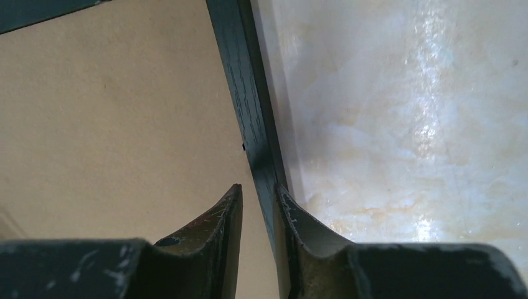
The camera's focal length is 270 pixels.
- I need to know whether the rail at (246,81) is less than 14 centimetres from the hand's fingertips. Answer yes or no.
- Yes.
